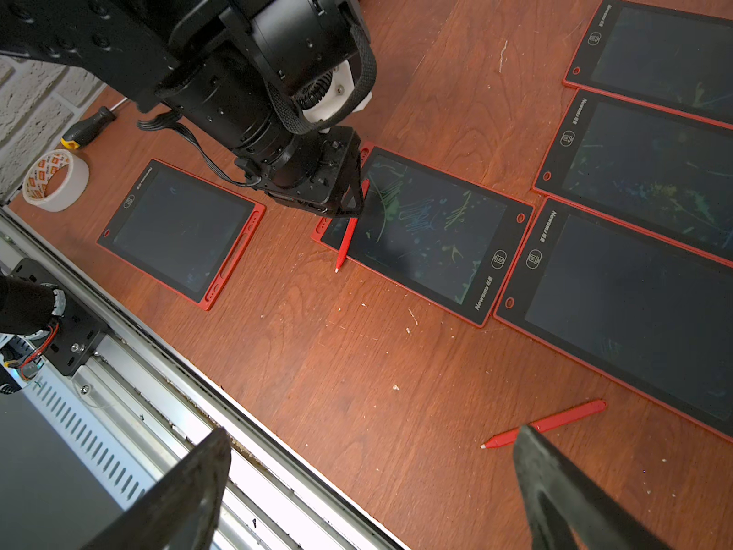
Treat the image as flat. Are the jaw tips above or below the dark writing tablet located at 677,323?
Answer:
In the image, the jaw tips are below the dark writing tablet located at 677,323.
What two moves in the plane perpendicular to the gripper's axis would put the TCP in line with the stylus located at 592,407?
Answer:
It's 19.0 cm to the right and 13.7 cm down in the gripper's frame.
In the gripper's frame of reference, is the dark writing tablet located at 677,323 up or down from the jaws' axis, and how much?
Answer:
It's 8.1 cm down in the gripper's frame.
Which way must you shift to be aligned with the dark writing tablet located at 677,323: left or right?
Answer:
I'm going with right.
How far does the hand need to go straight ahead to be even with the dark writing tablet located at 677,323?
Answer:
Roughly 17.6 cm.
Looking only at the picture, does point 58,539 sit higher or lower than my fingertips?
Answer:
Point 58,539 is lower in the picture.
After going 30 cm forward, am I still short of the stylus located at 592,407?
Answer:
No.
